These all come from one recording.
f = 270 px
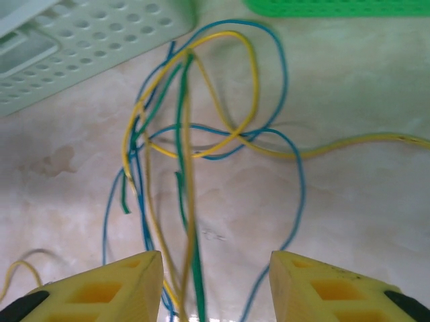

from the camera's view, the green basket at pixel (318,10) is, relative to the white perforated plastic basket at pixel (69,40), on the right.
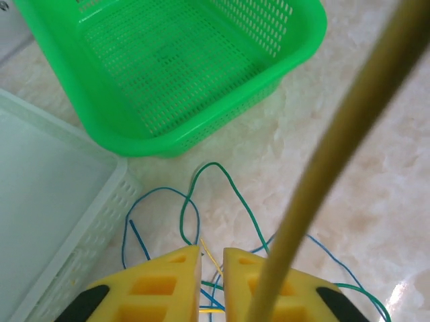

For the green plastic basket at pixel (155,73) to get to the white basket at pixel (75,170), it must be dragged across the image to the left.
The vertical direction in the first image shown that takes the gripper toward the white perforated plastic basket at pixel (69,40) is up.
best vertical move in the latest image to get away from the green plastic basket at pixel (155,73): down
